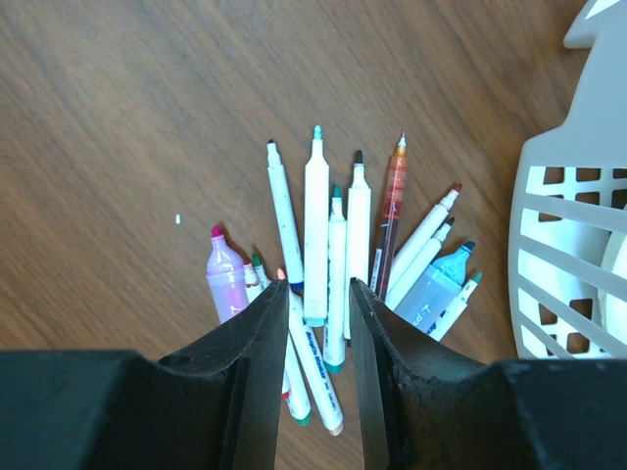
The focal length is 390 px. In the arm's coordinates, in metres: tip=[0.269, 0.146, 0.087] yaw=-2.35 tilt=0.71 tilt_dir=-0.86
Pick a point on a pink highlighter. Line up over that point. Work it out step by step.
Pink highlighter: pixel (225, 274)
Going straight down, the gripper lands at: (310, 253)
Offset right in the image ≈ -0.047 m
Offset up in the image ≈ -0.011 m
Image right, in the arm's axes = (cos(yaw), sin(yaw)) = (cos(-2.35), sin(-2.35)) = (-0.703, -0.711)
Image up, in the arm's axes = (-sin(yaw), cos(yaw)) = (0.711, -0.703)
Move = offset right × image right + offset up × image up = -0.047 × (-0.703, -0.711) + (-0.011) × (0.711, -0.703) = (0.025, 0.041) m
Goal = tip + move = (0.269, 0.146) + (0.025, 0.041) = (0.294, 0.187) m
Distance to move = √(0.025² + 0.041²) = 0.048 m
Lined up before the move (within 0.02 m)? 0.048 ≥ 0.02, so no
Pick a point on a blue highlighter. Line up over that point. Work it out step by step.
Blue highlighter: pixel (436, 284)
Going straight down, the gripper lands at: (310, 253)
Offset right in the image ≈ 0.072 m
Offset up in the image ≈ -0.019 m
Image right, in the arm's axes = (cos(yaw), sin(yaw)) = (cos(-2.35), sin(-2.35)) = (-0.703, -0.711)
Image up, in the arm's axes = (-sin(yaw), cos(yaw)) = (0.711, -0.703)
Move = offset right × image right + offset up × image up = 0.072 × (-0.703, -0.711) + (-0.019) × (0.711, -0.703) = (-0.064, -0.038) m
Goal = tip + move = (0.269, 0.146) + (-0.064, -0.038) = (0.205, 0.108) m
Distance to move = √((-0.064)² + (-0.038)²) = 0.074 m
Lined up before the move (within 0.02 m)? 0.074 ≥ 0.02, so no
